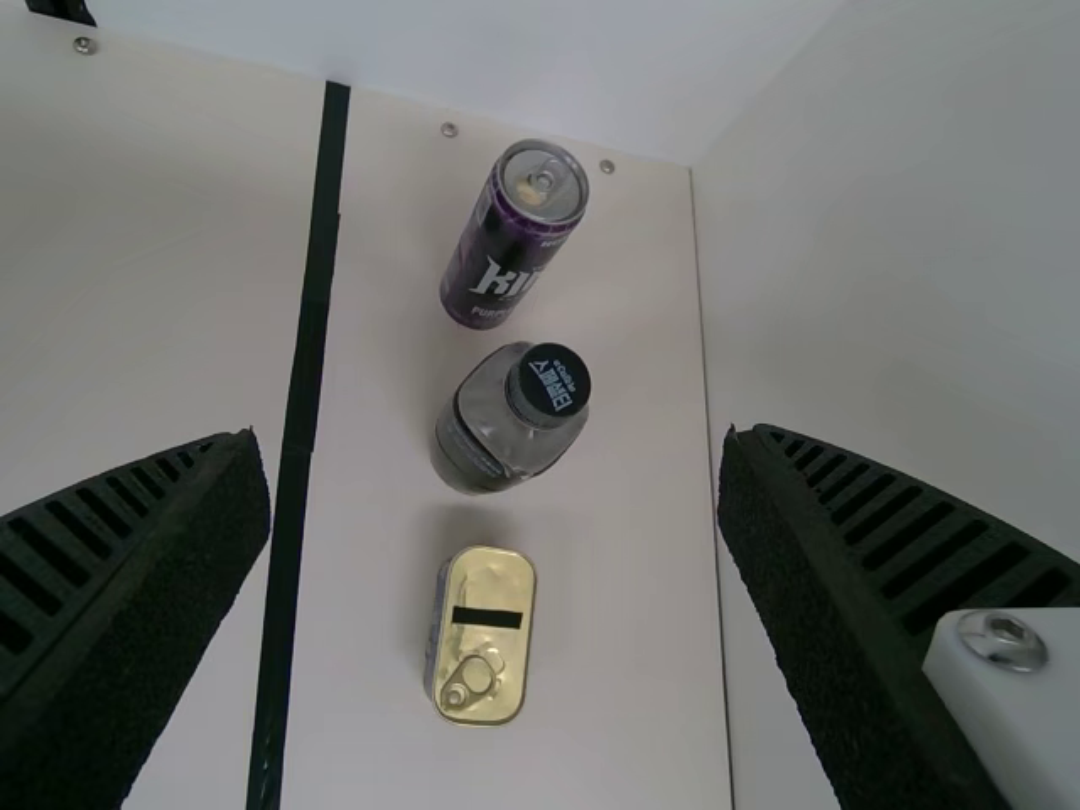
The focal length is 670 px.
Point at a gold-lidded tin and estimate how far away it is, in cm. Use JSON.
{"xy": [485, 594], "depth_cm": 40.0}
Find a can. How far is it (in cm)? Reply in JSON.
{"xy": [534, 198], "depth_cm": 36.5}
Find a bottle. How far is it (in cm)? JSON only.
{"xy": [515, 414], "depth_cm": 32.5}
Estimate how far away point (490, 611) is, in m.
0.398
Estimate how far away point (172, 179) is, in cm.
45.0
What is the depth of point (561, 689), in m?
0.444
